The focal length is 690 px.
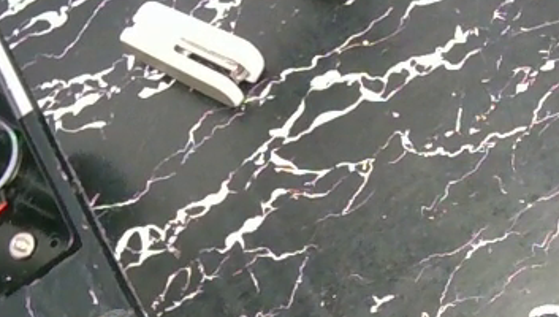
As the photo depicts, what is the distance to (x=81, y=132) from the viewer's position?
52.8 centimetres

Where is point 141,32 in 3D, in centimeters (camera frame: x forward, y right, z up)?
(51.2, -9.4, 8.6)

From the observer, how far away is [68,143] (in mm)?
528

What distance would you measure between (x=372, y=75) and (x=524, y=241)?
0.505 feet

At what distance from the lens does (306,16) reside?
1.660 ft

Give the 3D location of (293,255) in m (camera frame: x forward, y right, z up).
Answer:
(0.433, 0.010, -0.062)

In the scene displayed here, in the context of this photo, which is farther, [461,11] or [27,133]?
[27,133]

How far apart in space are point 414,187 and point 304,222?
7.3cm

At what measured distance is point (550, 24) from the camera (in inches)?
17.38

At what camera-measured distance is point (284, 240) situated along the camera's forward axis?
0.439 metres

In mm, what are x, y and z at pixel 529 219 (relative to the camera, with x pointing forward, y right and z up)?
(393, 149, -36)

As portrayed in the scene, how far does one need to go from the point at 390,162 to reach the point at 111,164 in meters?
0.201

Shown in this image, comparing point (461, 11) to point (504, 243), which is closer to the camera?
point (504, 243)

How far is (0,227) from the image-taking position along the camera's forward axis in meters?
0.506

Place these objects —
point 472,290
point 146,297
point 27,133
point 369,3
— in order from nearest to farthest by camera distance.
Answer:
1. point 472,290
2. point 146,297
3. point 369,3
4. point 27,133

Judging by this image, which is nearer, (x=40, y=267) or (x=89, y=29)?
(x=40, y=267)

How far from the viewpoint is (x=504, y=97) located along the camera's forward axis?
431 millimetres

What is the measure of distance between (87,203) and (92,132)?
0.181ft

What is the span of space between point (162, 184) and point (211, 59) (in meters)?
0.092

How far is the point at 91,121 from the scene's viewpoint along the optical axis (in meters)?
0.530

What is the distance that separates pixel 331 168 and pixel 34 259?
21.4 cm

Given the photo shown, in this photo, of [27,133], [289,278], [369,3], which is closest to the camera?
[289,278]

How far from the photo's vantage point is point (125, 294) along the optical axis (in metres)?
0.465
